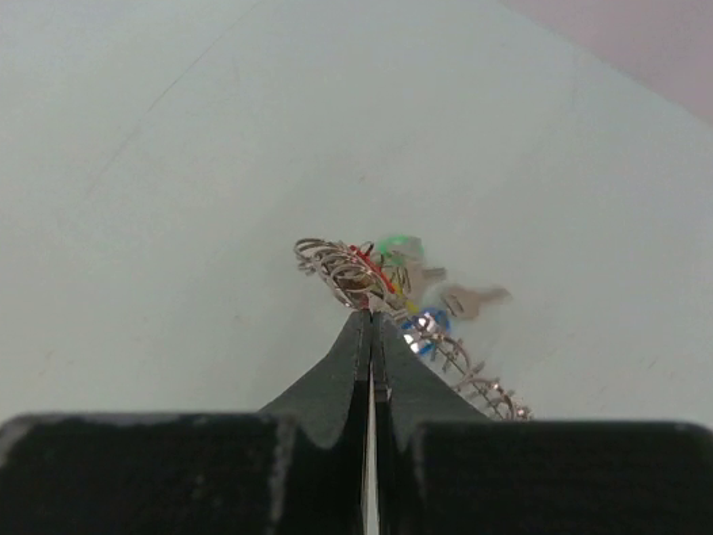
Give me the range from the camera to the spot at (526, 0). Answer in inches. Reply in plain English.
In camera coordinates, the spot at (526, 0) has a depth of 18.2 in.
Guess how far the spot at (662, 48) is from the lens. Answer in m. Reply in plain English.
The z-distance from the camera to the spot at (662, 48) is 0.427 m.
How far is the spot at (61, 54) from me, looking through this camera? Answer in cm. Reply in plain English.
The depth of the spot at (61, 54) is 38.7 cm.
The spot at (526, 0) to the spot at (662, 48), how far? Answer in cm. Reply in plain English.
As the crow flies, the spot at (526, 0) to the spot at (662, 48) is 12.2 cm.
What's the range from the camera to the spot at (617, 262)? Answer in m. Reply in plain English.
The distance between the lens and the spot at (617, 262) is 0.372 m.
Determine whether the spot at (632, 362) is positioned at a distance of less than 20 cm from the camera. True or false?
False
